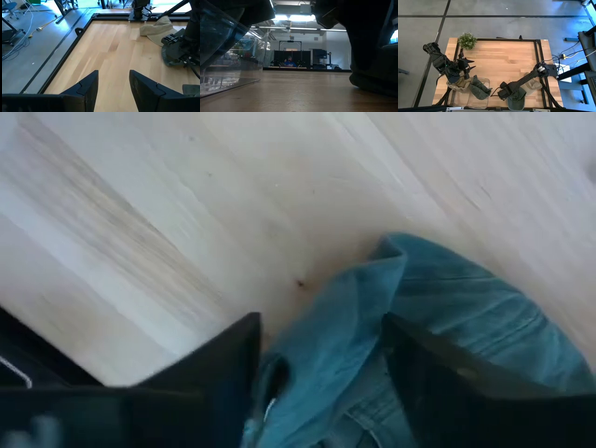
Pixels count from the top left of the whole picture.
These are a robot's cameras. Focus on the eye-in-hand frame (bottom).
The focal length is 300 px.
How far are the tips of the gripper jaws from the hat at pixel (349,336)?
0.4 inches
